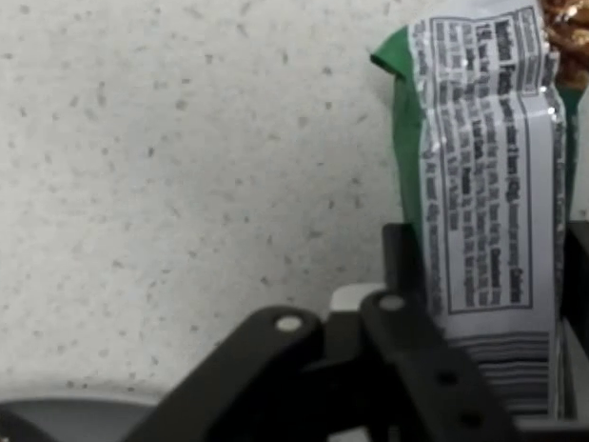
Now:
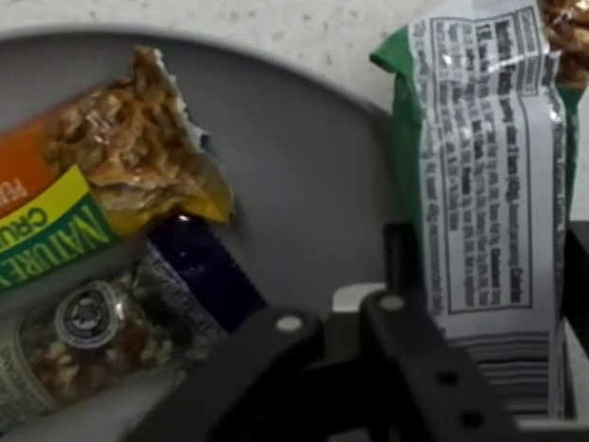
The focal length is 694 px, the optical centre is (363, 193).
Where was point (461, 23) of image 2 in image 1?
moved
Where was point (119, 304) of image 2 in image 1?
out of view
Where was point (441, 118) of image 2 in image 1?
moved
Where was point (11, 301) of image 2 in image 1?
out of view
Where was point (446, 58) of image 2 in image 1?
moved
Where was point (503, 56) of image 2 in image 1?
moved
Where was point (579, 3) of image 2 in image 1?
moved
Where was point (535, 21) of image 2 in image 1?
moved
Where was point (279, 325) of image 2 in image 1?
on the gripper
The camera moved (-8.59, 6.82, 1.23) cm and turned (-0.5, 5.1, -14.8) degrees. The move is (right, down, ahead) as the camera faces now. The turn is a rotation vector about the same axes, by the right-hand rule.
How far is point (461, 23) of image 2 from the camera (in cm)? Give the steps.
In image 1: it moved, so can't triangulate
Estimated depth ≈ 15.1 cm
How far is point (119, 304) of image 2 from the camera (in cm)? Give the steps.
In image 1: out of view, so can't triangulate
Estimated depth ≈ 20.1 cm
